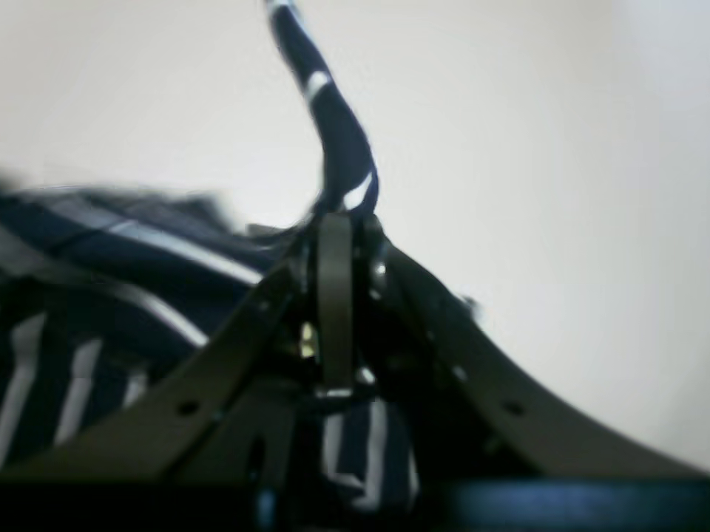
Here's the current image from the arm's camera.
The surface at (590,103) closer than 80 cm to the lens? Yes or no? Yes
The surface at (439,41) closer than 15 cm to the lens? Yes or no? No
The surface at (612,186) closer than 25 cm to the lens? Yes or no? No
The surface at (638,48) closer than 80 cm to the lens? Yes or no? Yes
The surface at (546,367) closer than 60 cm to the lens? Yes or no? Yes
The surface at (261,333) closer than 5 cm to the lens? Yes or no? No
